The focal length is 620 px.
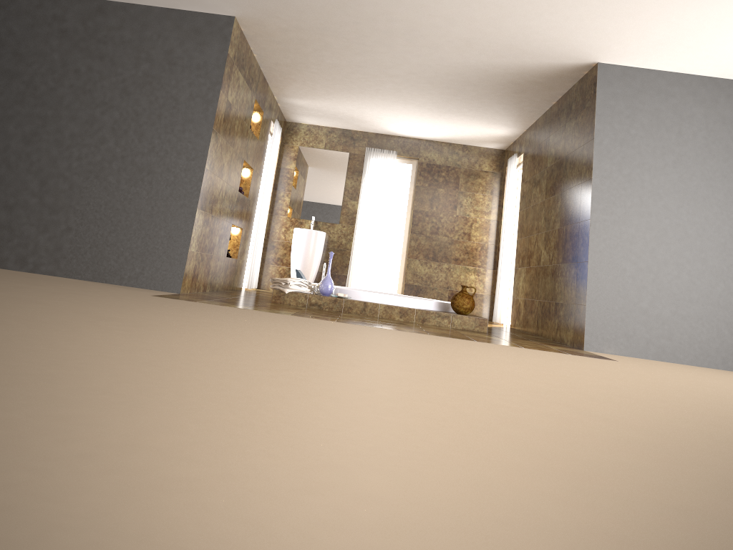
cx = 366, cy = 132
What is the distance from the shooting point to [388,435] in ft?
4.18

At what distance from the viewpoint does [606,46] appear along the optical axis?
527cm

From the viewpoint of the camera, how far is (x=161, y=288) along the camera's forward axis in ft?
16.8

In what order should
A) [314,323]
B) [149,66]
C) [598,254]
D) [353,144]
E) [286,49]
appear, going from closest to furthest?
[314,323]
[598,254]
[149,66]
[286,49]
[353,144]

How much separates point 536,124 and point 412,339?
14.6ft

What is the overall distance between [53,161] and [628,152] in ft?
16.5

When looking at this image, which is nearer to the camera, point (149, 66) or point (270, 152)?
point (149, 66)

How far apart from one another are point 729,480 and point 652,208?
435 cm

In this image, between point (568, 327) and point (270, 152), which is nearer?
point (568, 327)

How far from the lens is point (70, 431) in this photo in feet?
3.31

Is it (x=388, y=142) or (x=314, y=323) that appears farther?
(x=388, y=142)

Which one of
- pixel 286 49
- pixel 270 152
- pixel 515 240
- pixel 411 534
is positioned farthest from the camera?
pixel 515 240

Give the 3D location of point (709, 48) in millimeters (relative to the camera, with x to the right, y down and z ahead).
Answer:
(2782, -685, 5026)

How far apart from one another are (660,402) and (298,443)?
1.87 metres

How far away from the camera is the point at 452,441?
4.28ft

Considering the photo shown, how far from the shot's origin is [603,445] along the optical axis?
1468 mm

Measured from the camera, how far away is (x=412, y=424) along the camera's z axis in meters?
1.42

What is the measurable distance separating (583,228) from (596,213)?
20 cm

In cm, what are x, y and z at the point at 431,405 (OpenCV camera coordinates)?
(18, 74, 168)

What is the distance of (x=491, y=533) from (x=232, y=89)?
5.43 metres

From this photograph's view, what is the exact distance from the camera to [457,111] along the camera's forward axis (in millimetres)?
7706

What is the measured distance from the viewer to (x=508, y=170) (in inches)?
341

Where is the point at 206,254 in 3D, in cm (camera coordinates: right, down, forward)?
(-150, 114, 579)
